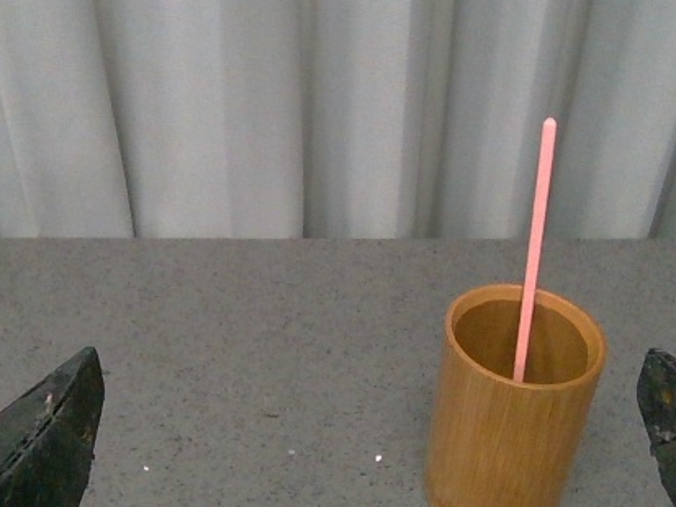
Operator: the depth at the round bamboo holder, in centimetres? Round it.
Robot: Its depth is about 33 centimeters.
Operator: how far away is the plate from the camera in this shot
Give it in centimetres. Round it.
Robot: I can't tell, because I don't see any plate.
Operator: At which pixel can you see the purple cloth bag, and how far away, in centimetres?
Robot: This photo doesn't show any purple cloth bag.
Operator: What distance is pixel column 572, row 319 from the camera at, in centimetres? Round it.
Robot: The camera is 36 centimeters from pixel column 572, row 319.
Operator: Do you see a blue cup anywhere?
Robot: no
